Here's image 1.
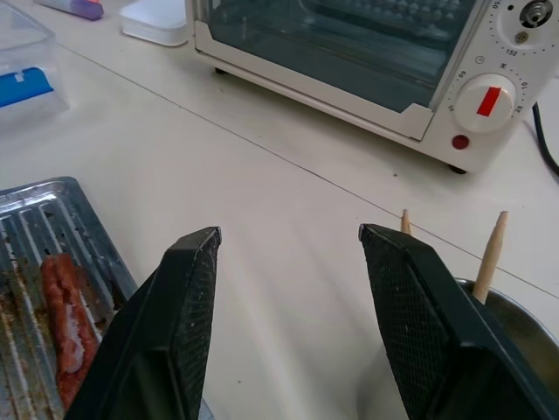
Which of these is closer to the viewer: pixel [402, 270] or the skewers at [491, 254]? Pixel [402, 270]
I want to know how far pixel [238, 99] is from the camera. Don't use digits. Thirty-nine centimetres
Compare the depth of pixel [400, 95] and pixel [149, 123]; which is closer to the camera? Pixel [400, 95]
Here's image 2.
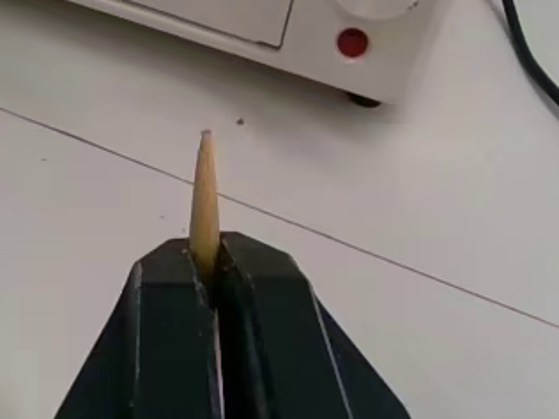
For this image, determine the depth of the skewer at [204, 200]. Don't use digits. Ten centimetres
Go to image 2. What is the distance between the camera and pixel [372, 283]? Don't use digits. Twenty-six centimetres
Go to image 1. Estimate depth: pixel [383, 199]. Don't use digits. Thirty centimetres
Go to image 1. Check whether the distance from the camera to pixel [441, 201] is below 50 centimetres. Yes
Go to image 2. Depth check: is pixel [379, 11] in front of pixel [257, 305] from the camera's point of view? No
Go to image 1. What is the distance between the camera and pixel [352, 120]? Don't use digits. Thirty-two centimetres
